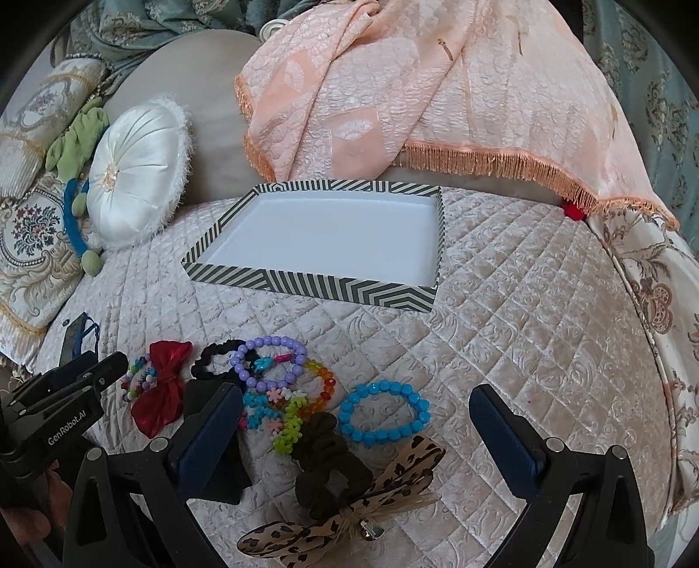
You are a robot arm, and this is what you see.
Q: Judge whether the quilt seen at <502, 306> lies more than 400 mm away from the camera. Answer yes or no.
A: no
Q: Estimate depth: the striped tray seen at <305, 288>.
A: ~283 mm
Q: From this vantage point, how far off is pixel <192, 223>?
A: ~478 mm
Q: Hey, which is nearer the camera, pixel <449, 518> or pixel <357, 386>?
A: pixel <449, 518>
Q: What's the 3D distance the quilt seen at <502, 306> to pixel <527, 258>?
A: ~108 mm
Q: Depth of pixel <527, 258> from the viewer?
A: ~305 mm
